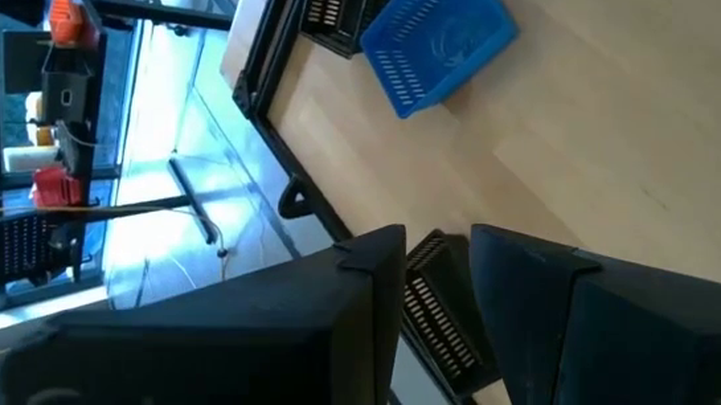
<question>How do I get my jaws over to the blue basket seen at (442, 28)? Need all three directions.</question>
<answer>36 millimeters to the right / 42 millimeters up / 416 millimeters forward</answer>
